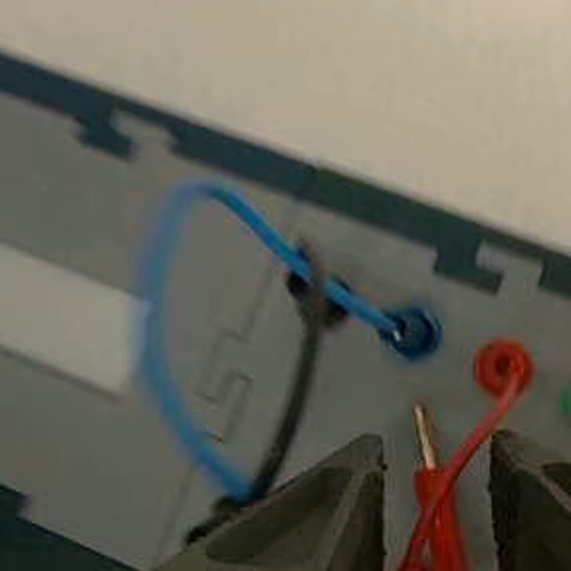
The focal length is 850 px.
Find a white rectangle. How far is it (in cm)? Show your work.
Pixel: (42, 312)
Endpoints: (36, 362), (73, 272)
Size in pixels = sqrt((73 - 36)^2 + (362 - 272)^2) = 97 px
True size: about 2.5 cm
Distance = focal length * true size / size in pixels = 850 * 2.5 / 97 = 21.9 cm
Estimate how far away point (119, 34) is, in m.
0.314
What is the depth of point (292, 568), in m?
0.088
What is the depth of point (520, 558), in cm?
12.3
